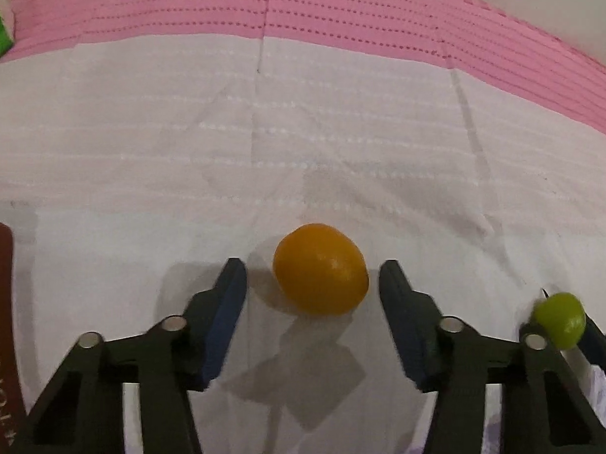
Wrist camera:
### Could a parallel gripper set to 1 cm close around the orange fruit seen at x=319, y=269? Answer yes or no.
No

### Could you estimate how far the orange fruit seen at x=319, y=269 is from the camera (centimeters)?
~10.3 cm

